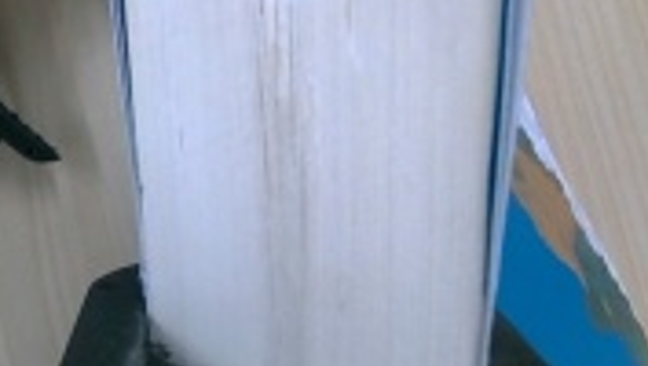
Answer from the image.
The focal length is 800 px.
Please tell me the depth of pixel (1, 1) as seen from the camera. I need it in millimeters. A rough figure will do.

In camera coordinates, pixel (1, 1) has a depth of 298 mm.

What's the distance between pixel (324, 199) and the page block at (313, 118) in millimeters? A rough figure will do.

A string stretched from pixel (324, 199) to the page block at (313, 118) would measure 8 mm.

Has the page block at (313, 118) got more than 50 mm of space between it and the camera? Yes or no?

yes

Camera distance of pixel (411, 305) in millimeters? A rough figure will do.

From the lens, pixel (411, 305) is about 77 mm away.

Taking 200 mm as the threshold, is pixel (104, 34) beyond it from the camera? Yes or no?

yes

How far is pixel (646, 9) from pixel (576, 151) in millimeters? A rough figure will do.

Taking depth into account, pixel (646, 9) and pixel (576, 151) are 65 mm apart.

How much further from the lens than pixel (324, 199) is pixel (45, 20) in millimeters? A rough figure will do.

Pixel (45, 20) is farther from the camera than pixel (324, 199) by 224 mm.

